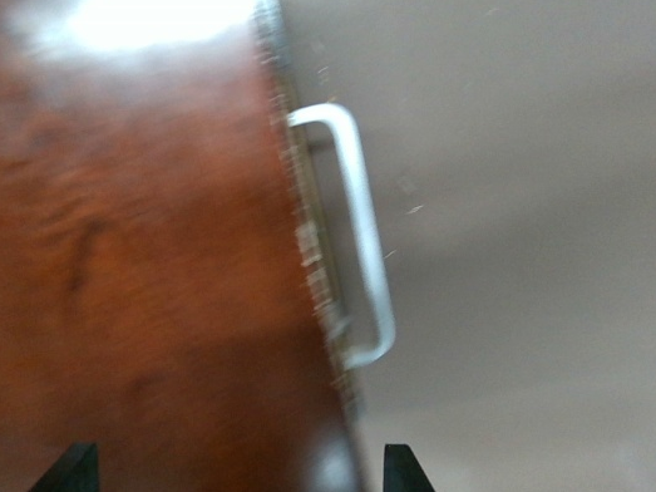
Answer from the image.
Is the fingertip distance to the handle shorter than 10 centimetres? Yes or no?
No
